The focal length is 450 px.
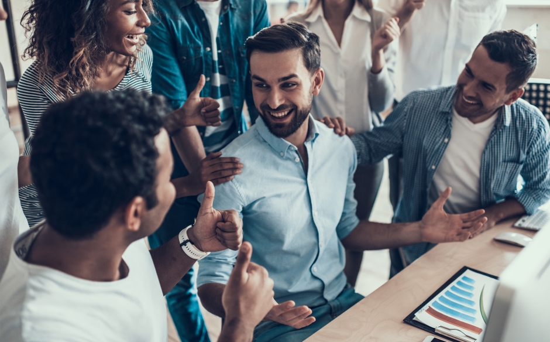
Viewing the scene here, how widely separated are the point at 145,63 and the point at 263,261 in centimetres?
77

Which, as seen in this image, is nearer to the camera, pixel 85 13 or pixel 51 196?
pixel 51 196

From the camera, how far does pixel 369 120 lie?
204 cm

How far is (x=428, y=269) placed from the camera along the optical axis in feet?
4.52

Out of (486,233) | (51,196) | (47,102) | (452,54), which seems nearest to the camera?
(51,196)

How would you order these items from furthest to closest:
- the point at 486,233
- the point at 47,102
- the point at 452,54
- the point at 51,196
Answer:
the point at 452,54 > the point at 486,233 > the point at 47,102 > the point at 51,196

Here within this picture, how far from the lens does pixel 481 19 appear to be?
200cm

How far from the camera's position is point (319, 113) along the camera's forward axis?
2055 mm

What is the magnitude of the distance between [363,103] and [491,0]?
0.73m

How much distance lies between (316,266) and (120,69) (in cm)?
89

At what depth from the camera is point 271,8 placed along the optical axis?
5059 mm

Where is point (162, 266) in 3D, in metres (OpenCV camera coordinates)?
(-0.29, 0.25, 1.17)

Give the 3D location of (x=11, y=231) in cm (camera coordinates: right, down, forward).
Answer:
(-57, 13, 97)

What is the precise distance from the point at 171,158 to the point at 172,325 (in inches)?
68.2

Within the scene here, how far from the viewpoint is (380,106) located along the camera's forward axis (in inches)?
79.6

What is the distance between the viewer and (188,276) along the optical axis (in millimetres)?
1862

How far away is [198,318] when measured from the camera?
6.23 ft

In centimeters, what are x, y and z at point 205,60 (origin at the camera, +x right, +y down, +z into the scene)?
(-26, -42, 169)

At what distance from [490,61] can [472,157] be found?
37 centimetres

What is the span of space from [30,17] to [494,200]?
1724 millimetres

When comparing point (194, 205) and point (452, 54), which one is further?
point (452, 54)

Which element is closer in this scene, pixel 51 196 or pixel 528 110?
pixel 51 196

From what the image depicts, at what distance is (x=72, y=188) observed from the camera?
2.32ft
